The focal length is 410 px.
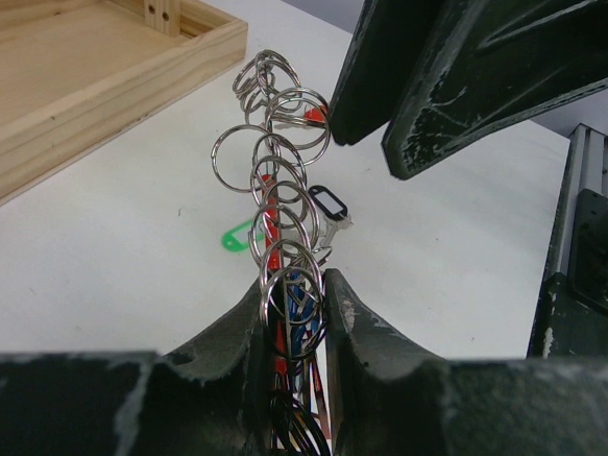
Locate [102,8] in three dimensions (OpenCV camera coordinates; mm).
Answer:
(-276, -301, 553)

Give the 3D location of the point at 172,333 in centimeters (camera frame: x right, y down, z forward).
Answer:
(-8.9, 7.2, 27.8)

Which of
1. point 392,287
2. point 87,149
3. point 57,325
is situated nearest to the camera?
point 57,325

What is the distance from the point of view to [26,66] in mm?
434

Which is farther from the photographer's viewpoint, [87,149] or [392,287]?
[87,149]

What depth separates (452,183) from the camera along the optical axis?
466 millimetres

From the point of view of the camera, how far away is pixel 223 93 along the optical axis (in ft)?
1.600

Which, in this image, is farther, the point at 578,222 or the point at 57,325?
the point at 578,222

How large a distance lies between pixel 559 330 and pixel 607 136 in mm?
460

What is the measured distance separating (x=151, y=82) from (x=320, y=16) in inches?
19.10

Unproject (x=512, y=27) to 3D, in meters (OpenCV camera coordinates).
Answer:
(0.051, -0.049, 0.099)

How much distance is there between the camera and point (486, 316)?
0.347 metres

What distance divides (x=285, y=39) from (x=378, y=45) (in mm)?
561

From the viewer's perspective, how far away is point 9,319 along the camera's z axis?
0.854ft

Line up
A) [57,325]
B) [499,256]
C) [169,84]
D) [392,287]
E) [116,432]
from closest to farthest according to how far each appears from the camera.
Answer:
[116,432], [57,325], [392,287], [499,256], [169,84]

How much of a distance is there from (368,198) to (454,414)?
0.392m

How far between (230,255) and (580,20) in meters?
0.274

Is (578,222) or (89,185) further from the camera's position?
(578,222)

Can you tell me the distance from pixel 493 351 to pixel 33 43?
57.6 cm

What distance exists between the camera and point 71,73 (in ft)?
1.453

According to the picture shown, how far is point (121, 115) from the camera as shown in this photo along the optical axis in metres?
0.389

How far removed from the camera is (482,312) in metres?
0.349

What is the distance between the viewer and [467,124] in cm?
10.8
